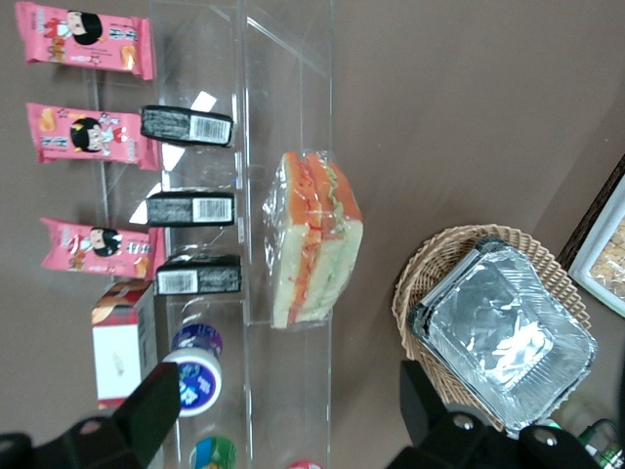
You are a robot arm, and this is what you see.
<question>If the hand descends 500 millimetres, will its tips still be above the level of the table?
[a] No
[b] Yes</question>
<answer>a</answer>
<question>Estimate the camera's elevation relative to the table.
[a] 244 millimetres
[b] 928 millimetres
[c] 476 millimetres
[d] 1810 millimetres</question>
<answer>c</answer>
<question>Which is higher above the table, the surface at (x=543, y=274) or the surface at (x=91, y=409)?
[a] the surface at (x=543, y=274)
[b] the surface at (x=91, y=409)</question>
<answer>a</answer>
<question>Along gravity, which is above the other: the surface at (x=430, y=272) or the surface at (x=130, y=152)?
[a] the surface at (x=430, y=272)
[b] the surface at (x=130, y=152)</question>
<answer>b</answer>
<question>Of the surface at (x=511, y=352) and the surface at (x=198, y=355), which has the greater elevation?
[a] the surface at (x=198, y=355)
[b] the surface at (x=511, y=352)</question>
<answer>a</answer>
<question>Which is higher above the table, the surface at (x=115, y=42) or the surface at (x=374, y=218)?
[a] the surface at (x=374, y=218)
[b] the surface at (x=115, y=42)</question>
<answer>b</answer>
